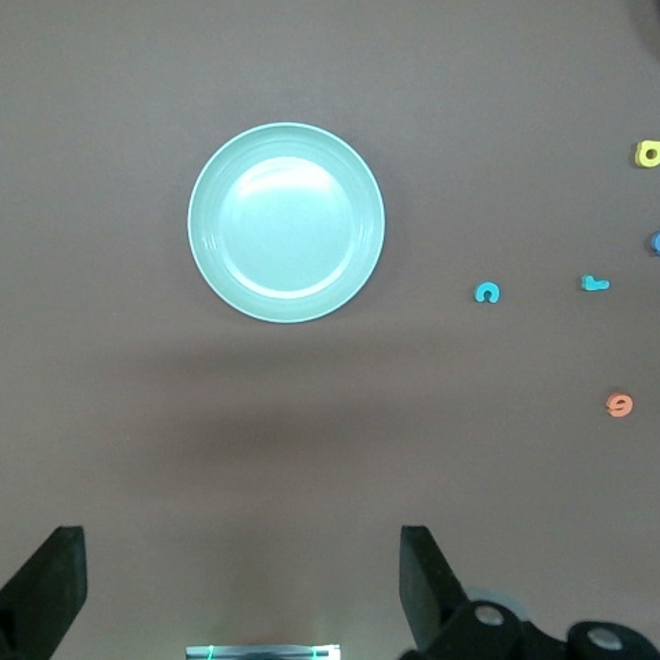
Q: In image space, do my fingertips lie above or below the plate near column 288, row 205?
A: below
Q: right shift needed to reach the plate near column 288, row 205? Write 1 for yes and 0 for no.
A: 1
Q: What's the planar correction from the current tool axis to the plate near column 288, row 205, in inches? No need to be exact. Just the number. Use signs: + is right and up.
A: (1, 6)
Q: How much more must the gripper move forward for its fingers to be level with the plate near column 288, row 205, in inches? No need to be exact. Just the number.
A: 16
